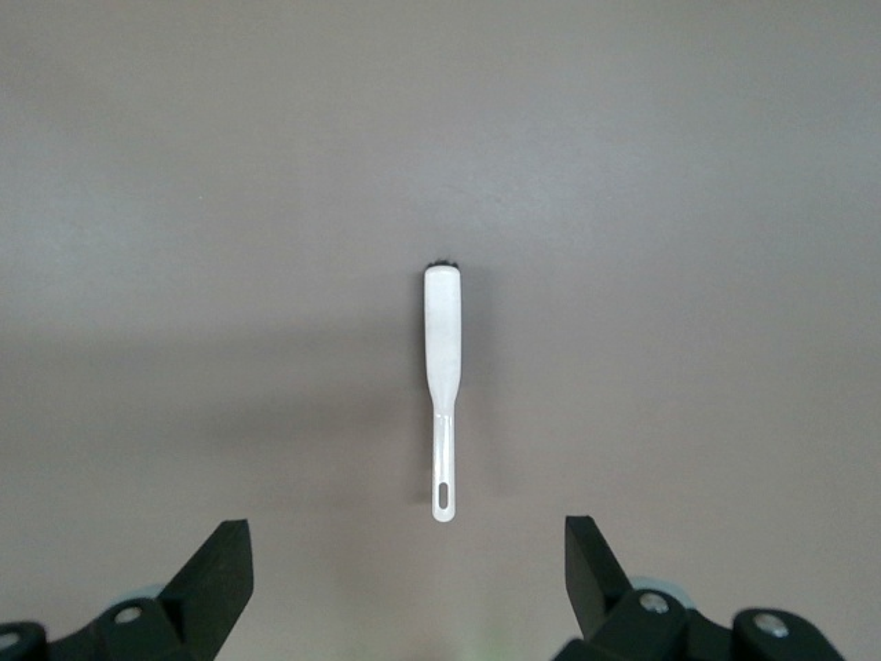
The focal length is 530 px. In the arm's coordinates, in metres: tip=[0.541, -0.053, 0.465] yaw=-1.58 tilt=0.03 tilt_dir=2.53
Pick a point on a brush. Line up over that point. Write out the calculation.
Brush: at (442, 393)
Where the gripper would land: (436, 334)
Error right in the image: about 0.006 m
Error up in the image: about -0.066 m
Image right, in the arm's axes = (cos(yaw), sin(yaw)) = (cos(-1.58), sin(-1.58)) = (-0.009, -1.000)
Image up, in the arm's axes = (-sin(yaw), cos(yaw)) = (1.000, -0.009)
Move = error right * image right + error up * image up = 0.006 * (-0.009, -1.000) + (-0.066) * (1.000, -0.009) = (-0.066, -0.005) m
Goal = tip + move = (0.541, -0.053) + (-0.066, -0.005) = (0.475, -0.058) m
Length of the move = sqrt((-0.066)^2 + (-0.005)^2) = 0.066 m
Lined up already (within 0.02 m)? 0.066 >= 0.02, so no
